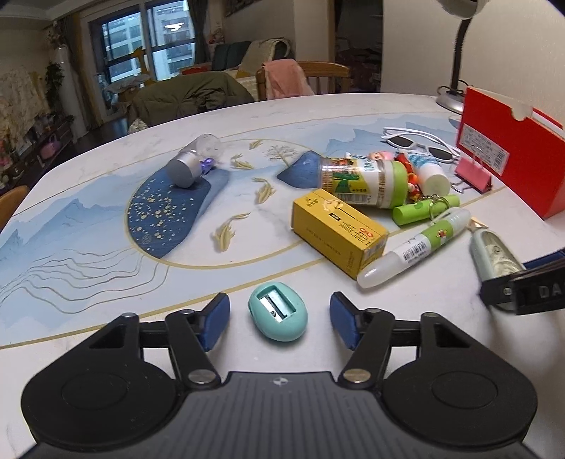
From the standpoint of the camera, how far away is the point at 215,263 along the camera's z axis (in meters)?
0.206

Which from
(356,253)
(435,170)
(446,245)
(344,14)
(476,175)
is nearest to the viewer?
(356,253)

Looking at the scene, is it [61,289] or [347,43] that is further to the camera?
[347,43]

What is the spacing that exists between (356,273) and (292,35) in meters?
2.243

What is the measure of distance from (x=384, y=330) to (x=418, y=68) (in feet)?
4.033

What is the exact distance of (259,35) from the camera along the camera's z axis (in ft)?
7.386

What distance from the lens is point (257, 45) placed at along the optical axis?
1911mm

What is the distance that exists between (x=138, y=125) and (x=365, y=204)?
1146 millimetres

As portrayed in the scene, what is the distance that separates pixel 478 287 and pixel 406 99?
62.8 centimetres

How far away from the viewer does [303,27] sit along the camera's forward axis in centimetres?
163.1

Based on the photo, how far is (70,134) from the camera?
2.981 meters

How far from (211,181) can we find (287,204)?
0.343ft

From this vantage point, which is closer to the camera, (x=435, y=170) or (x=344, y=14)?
(x=435, y=170)

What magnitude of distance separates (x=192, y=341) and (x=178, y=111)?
1237 mm

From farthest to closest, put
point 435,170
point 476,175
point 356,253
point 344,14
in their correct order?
point 344,14, point 476,175, point 435,170, point 356,253

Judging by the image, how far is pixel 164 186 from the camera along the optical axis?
30.2 cm

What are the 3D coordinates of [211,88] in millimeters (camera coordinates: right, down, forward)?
(-307, -666, 1041)

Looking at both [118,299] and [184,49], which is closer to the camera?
[118,299]

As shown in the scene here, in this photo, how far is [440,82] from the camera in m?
0.793

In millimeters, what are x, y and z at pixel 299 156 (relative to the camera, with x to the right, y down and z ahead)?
(26, -103, 334)

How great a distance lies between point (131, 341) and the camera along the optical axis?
7.0cm

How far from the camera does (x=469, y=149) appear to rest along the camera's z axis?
335 mm

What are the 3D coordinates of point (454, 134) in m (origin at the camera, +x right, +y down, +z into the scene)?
(0.347, -0.200, 0.412)
